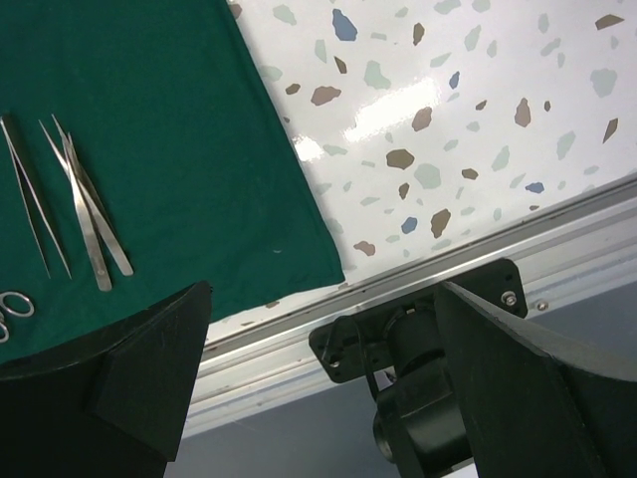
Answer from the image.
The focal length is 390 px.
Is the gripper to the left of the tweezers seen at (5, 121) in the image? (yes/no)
No
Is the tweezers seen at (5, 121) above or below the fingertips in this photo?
Above
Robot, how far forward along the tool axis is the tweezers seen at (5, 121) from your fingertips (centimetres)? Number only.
15.1
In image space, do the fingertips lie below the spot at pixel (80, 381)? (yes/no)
No
